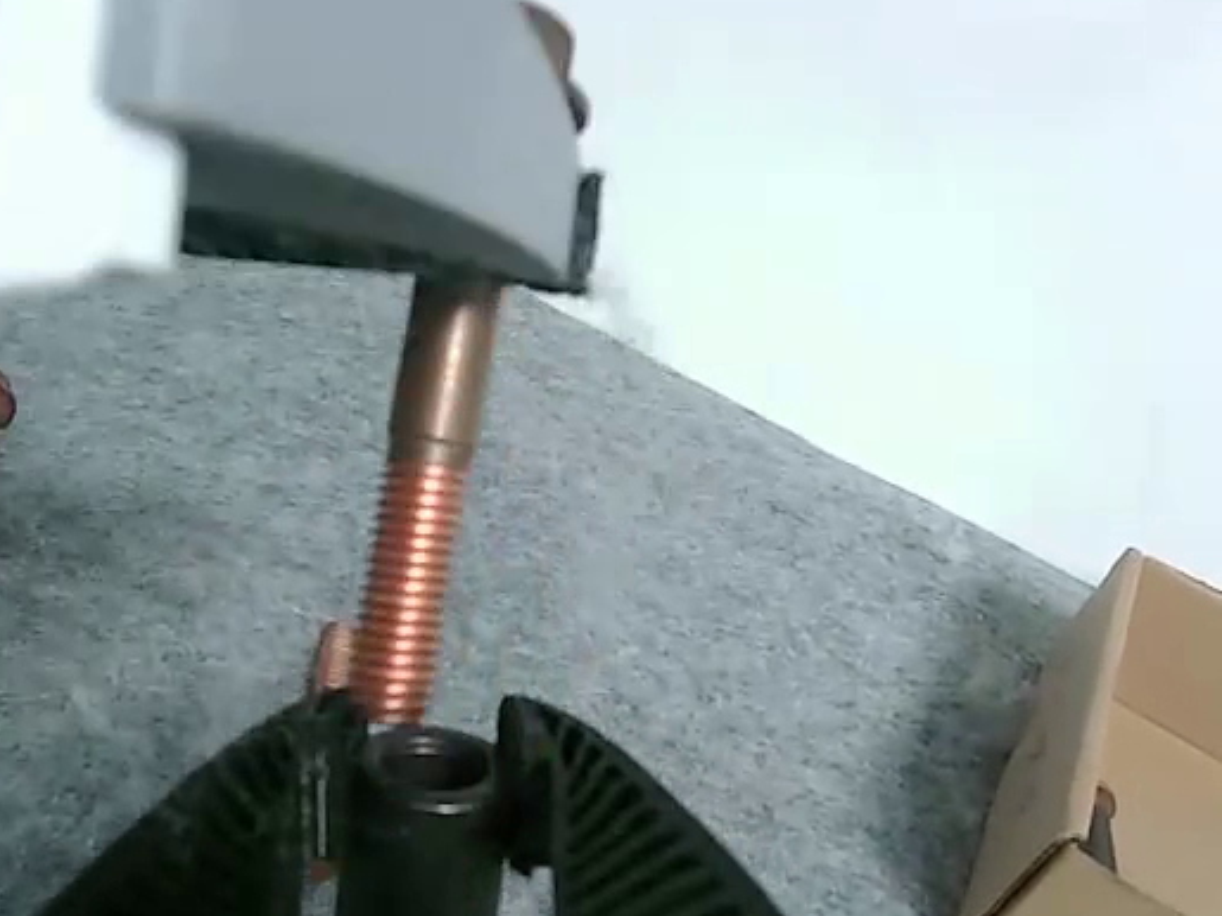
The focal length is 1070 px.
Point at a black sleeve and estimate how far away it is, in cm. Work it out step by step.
Pixel: (414, 895)
Opposite edges: (335, 898), (496, 913)
Size in the image = √((496 − 335)² + (913 − 898)²) = 162 px
Real size ≈ 1.7 cm
Depth = focal length × real size ÷ size in the image = 1070 × 1.7 ÷ 162 = 11.2 cm
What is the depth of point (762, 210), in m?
0.43
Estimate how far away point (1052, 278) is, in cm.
38.4
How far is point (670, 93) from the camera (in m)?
0.43
